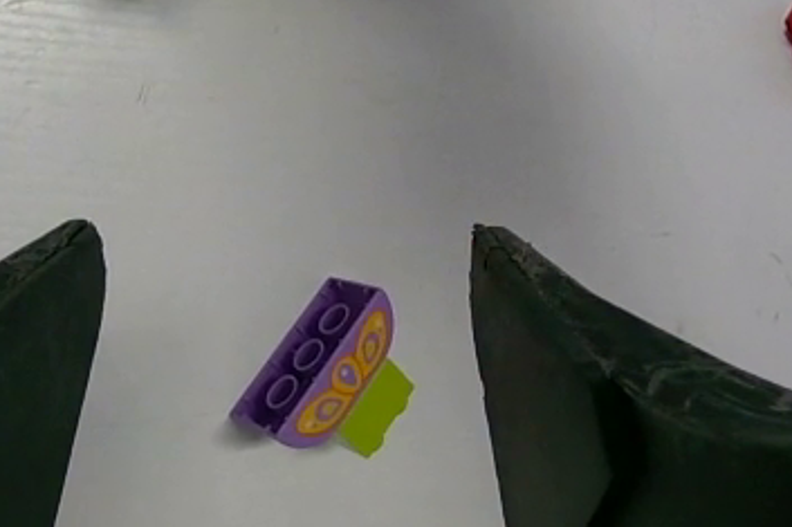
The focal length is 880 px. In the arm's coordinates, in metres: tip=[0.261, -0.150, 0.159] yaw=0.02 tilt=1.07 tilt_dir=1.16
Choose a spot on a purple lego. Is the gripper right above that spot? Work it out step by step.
Purple lego: at (319, 371)
Where the gripper would land: (5, 213)
Gap right in the image ≈ 0.099 m
Gap up in the image ≈ -0.055 m
Image right, in the arm's axes = (cos(yaw), sin(yaw)) = (cos(0.02), sin(0.02)) = (1.000, 0.020)
Image up, in the arm's axes = (-sin(yaw), cos(yaw)) = (-0.020, 1.000)
Move = gap right × image right + gap up × image up = 0.099 × (1.000, 0.020) + (-0.055) × (-0.020, 1.000) = (0.100, -0.053) m
Goal = tip + move = (0.261, -0.150) + (0.100, -0.053) = (0.361, -0.203) m
Distance to move = √(0.100² + (-0.053)²) = 0.113 m
Lined up (within 0.02 m)? 0.113 ≥ 0.02, so no
